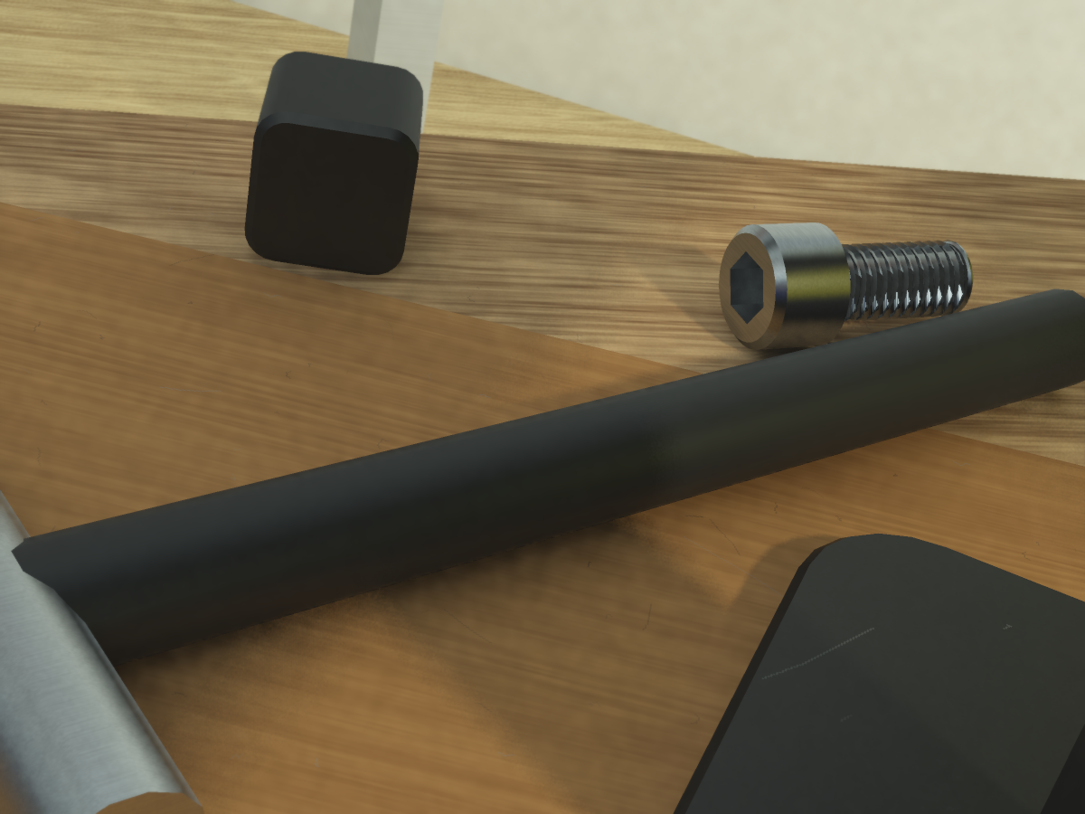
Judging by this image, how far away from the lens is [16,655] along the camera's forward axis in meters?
0.264

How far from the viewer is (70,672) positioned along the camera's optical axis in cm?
26.3

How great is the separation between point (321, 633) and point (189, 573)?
0.113ft

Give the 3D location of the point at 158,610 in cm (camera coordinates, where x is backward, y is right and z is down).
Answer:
(-29.1, -6.4, 3.4)

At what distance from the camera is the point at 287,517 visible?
306 millimetres

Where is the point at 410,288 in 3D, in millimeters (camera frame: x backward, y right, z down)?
(-428, -33, -29)

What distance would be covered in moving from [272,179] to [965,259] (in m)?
0.176

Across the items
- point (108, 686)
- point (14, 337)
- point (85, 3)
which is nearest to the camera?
point (108, 686)

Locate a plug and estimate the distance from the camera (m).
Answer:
(334, 164), 0.410 m

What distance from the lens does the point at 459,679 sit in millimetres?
316

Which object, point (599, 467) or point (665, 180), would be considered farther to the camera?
point (665, 180)

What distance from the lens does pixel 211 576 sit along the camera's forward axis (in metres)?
0.296

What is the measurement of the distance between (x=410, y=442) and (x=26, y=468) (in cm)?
8.0

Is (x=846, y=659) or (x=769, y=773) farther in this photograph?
(x=846, y=659)

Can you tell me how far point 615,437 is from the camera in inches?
13.64

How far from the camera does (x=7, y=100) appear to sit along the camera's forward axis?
235.4 cm

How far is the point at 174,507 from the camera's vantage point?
0.302 m

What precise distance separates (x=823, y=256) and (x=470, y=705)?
163 millimetres
